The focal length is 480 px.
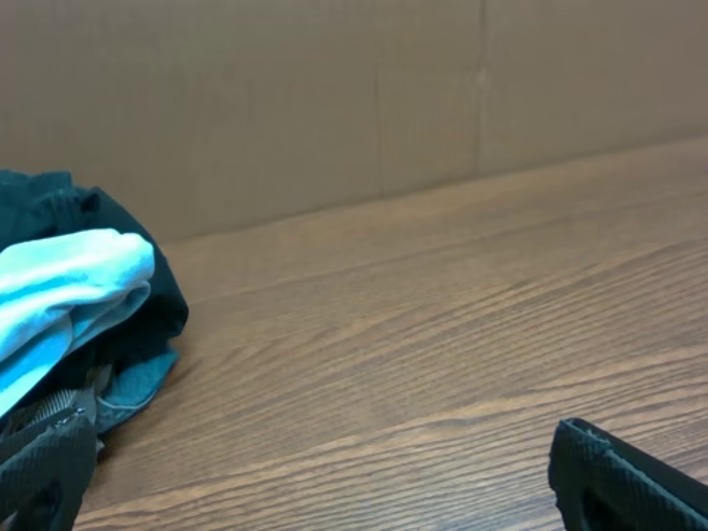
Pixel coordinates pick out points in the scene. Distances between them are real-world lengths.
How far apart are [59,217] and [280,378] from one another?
0.187 m

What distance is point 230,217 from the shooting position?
602 millimetres

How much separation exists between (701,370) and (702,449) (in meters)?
0.072

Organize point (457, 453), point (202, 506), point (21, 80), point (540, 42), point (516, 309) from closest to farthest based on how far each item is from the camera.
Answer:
point (202, 506) → point (457, 453) → point (516, 309) → point (21, 80) → point (540, 42)

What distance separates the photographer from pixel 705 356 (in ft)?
1.141

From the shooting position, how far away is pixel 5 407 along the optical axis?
0.231 metres

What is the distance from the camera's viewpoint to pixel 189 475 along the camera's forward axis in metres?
0.290

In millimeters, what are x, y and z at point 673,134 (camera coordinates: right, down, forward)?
(493, -202, 766)

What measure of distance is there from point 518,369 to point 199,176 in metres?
0.414

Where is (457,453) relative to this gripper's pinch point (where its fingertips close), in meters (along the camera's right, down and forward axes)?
(0.069, 0.079, 0.197)

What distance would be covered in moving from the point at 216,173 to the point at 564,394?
43.9 cm

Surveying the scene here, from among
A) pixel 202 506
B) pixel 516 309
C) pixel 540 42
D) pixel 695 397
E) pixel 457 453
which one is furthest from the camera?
pixel 540 42

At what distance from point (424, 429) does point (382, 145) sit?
407 millimetres

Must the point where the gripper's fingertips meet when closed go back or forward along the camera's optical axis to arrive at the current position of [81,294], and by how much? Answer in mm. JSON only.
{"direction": "forward", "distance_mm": 155}

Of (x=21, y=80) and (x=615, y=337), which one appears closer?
(x=615, y=337)

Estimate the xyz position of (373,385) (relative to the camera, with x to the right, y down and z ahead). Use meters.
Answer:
(0.014, 0.087, 0.347)

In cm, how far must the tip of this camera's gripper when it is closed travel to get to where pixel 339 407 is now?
24.4

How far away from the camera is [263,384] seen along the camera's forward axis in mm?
356

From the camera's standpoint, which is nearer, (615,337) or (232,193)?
(615,337)

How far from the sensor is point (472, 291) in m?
0.441

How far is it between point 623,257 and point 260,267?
361 mm

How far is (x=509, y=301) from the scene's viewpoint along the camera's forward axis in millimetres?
423

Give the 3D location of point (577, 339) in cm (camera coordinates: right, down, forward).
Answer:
(16.8, 5.6, 37.2)

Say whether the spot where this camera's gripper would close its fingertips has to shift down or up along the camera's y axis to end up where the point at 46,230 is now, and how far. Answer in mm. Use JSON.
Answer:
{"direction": "up", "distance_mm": 55}

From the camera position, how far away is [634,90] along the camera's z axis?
0.705m

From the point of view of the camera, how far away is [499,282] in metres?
0.450

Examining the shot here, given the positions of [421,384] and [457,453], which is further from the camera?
[421,384]
